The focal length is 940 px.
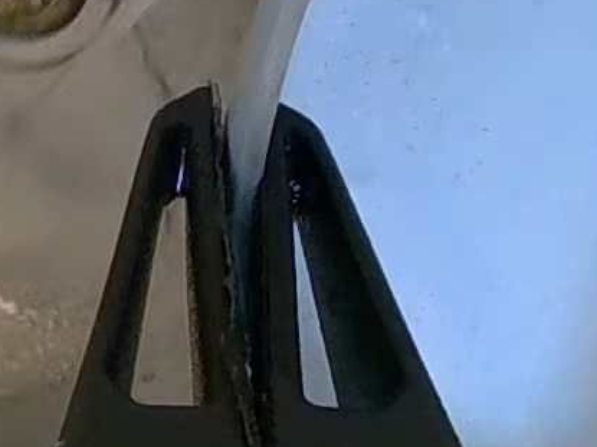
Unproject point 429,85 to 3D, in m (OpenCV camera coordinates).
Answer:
(0.021, -0.023, 0.162)

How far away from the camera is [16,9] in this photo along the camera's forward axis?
49.2 cm

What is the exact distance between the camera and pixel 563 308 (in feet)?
0.665

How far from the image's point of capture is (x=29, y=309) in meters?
0.483

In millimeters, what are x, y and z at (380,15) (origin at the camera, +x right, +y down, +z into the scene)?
(12, -32, 149)

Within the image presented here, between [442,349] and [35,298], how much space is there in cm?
34.3

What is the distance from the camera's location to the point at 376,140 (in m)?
0.159

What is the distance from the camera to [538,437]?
20.5 centimetres

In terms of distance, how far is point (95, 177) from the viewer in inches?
20.05

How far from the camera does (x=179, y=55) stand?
0.541 m

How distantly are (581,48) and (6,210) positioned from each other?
1.191ft

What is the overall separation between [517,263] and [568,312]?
2.0 cm

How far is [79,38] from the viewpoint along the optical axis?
0.510 m

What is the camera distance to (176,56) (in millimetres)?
540

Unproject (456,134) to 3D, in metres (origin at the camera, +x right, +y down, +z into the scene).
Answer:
(0.027, -0.016, 0.171)

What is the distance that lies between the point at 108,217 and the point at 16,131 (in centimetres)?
6.9
